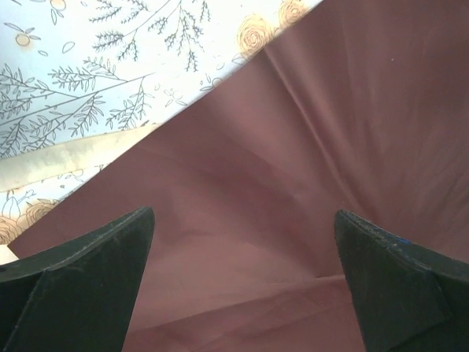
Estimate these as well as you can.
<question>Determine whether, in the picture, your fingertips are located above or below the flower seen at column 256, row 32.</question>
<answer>Below.</answer>
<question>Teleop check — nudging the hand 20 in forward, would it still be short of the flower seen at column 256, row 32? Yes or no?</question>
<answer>No.</answer>
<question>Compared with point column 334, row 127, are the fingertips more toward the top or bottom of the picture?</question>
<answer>Bottom.</answer>
